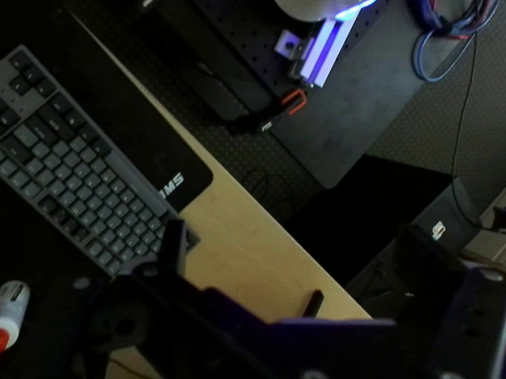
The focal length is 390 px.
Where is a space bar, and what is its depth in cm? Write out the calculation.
Location: (152, 201)
Endpoints: (108, 156), (164, 213)
Size in pixels = √((164 − 108)² + (213 − 156)²) = 80 px
Actual size ≈ 11.2 cm
Distance = focal length × actual size ÷ size in pixels = 390 × 11.2 ÷ 80 = 54.6 cm
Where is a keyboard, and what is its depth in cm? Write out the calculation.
Location: (14, 117)
Endpoints: (26, 201), (103, 131)
Size in pixels = √((103 − 26)² + (201 − 131)²) = 104 px
Actual size ≈ 13.7 cm
Distance = focal length × actual size ÷ size in pixels = 390 × 13.7 ÷ 104 = 51.4 cm
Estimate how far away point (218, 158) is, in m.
1.437
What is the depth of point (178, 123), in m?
0.566
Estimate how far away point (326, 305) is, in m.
0.729
